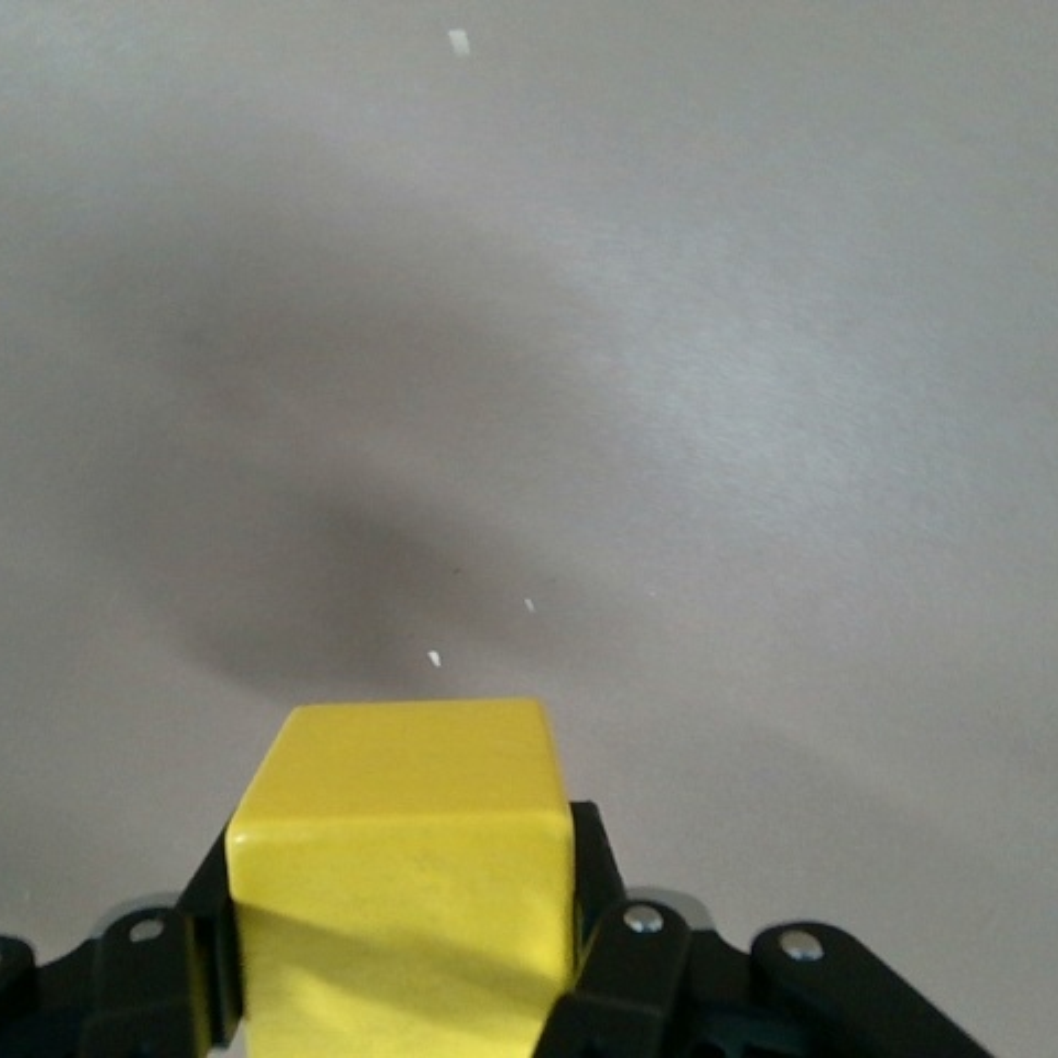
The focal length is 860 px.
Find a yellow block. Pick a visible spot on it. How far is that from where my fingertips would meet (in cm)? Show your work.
Where the fingertips would meet: at (416, 842), depth ≈ 16.4 cm
Yellow block: at (402, 838), depth ≈ 12.5 cm
Forward = object depth − fingertip depth = 12.5 − 16.4 = -3.9 cm
Right of the fingertips ≈ 0.0 cm
Down from the fingertips ≈ -1.5 cm
Total distance = √(forward² + right² + down²) = √((-3.9)² + 0.0² + (-1.5)²) = 4.2 cm
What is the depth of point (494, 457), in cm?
24.6
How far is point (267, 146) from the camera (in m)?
0.231
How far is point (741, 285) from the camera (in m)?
0.231
